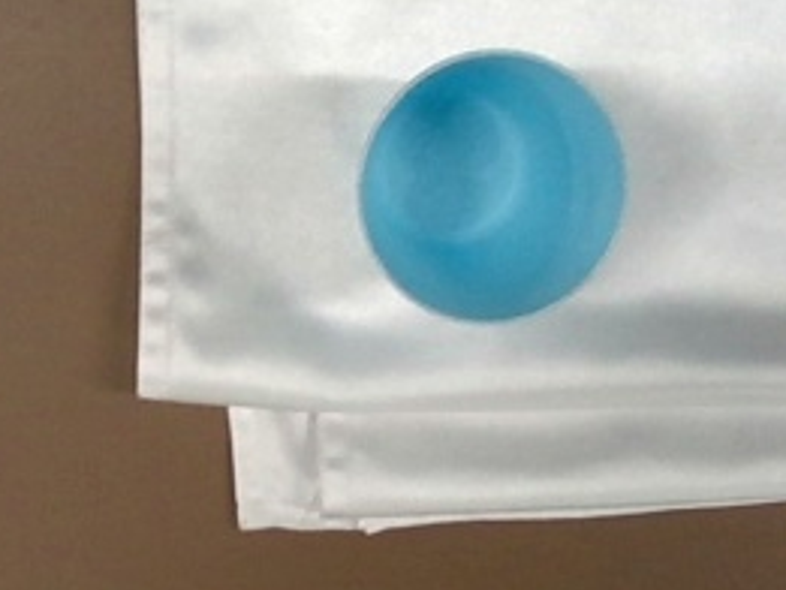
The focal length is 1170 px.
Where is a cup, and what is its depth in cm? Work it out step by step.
Pixel: (492, 188)
Endpoints: (400, 96), (583, 279)
Span in pixels = sqrt((583 - 400)^2 + (279 - 96)^2) = 259 px
True span: about 8.6 cm
Depth = focal length * true span / span in pixels = 1170 * 8.6 / 259 = 38.8 cm
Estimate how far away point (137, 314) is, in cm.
41.7
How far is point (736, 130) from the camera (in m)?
0.404
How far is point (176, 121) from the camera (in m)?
0.400
